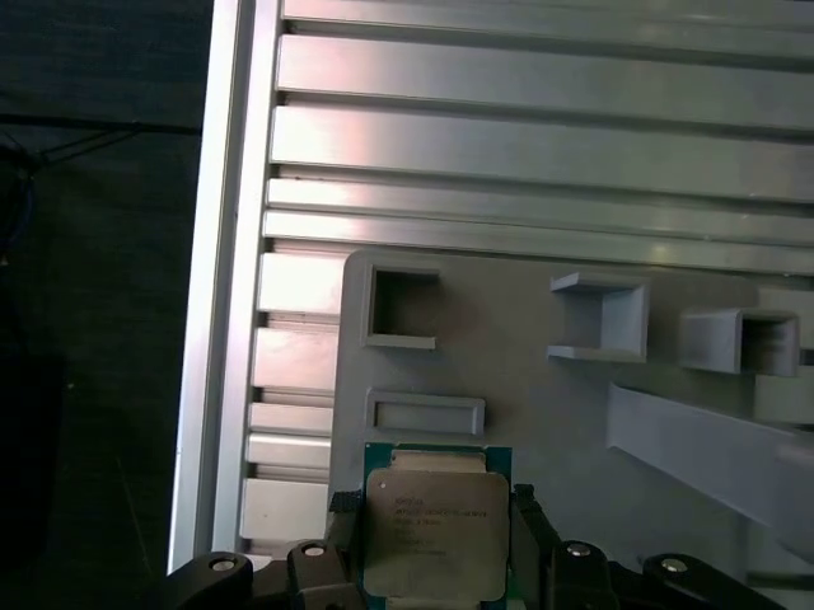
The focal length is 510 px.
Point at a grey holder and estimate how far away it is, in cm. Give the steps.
Location: (753, 339)
Edge pixels: (738, 373), (741, 308)
Size in pixels = √((741 - 738)² + (373 - 308)²) = 65 px
True size ≈ 2.9 cm
Depth = focal length × true size / size in pixels = 510 × 2.9 / 65 = 22.8 cm
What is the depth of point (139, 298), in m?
1.12
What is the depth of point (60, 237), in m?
1.12
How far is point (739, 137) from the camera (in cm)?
27.2
